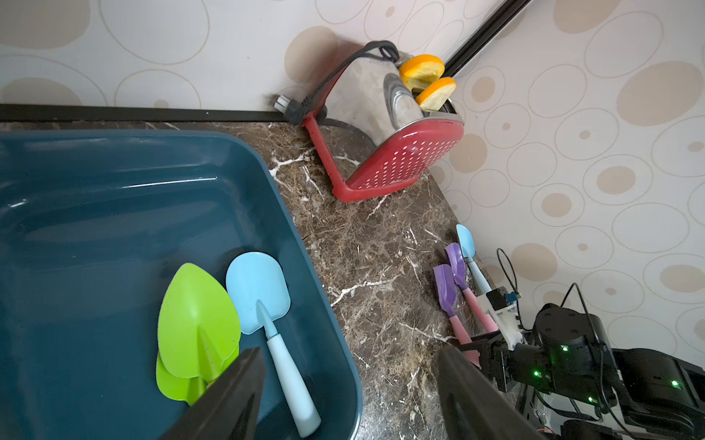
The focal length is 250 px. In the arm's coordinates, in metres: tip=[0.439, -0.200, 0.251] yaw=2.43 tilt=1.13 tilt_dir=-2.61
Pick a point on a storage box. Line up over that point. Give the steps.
Storage box: pixel (114, 213)
Where the gripper would land: (224, 377)
Error right in the image ≈ -0.145 m
Error up in the image ≈ 0.138 m
Image right, in the arm's axes = (cos(yaw), sin(yaw)) = (cos(2.43), sin(2.43)) = (-0.757, 0.653)
Image up, in the arm's axes = (-sin(yaw), cos(yaw)) = (-0.653, -0.757)
Move = error right × image right + error up × image up = -0.145 × (-0.757, 0.653) + 0.138 × (-0.653, -0.757) = (0.020, -0.199) m
Target = tip + move = (0.439, -0.200) + (0.020, -0.199) = (0.459, -0.399) m
Length of the move = √(0.020² + (-0.199)²) = 0.200 m
Lined up before the move (within 0.02 m)? 0.200 ≥ 0.02, so no
